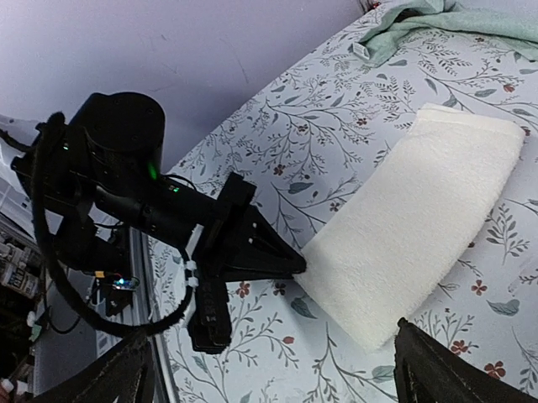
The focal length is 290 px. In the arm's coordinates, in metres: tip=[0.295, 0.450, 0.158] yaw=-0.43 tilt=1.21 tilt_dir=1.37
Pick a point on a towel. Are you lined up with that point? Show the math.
Towel: at (382, 253)
Spot straight below the gripper: (371, 368)
Error right in the picture ≈ 0.028 m
Error up in the picture ≈ 0.092 m
Picture right, in the arm's axes = (cos(yaw), sin(yaw)) = (cos(-0.43), sin(-0.43)) = (0.909, -0.417)
Picture up, in the arm's axes = (-sin(yaw), cos(yaw)) = (0.417, 0.909)
Move = error right · picture right + error up · picture up = 0.028 · (0.909, -0.417) + 0.092 · (0.417, 0.909) = (0.064, 0.072) m
Goal = tip + move = (0.295, 0.450) + (0.064, 0.072) = (0.359, 0.522) m
Length of the move = √(0.064² + 0.072²) = 0.096 m
Lined up (within 0.02 m)? 0.096 ≥ 0.02, so no
